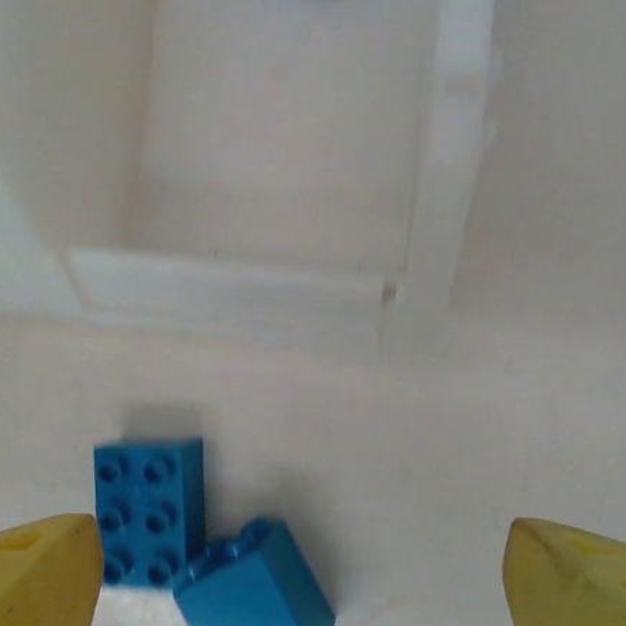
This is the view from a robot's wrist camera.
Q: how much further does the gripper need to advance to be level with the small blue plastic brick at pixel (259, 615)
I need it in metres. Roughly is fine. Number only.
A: 0.04
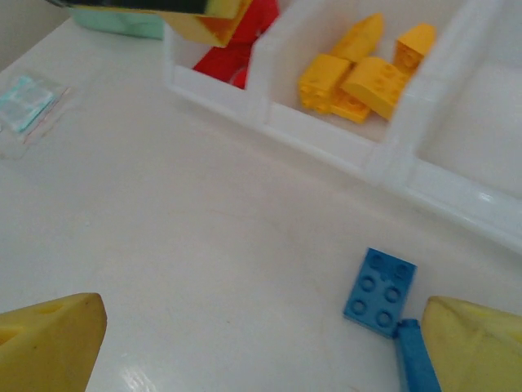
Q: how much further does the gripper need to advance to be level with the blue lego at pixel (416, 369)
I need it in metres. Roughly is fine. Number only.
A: 0.04
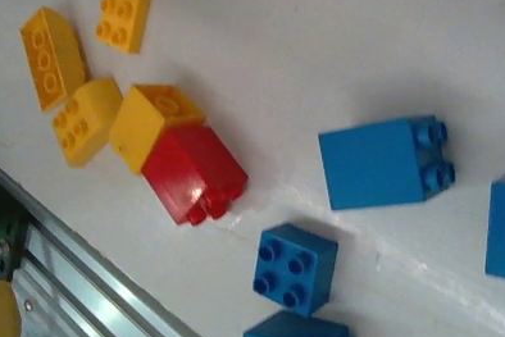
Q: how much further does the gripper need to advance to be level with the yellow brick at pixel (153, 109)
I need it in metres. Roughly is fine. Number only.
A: 0.17
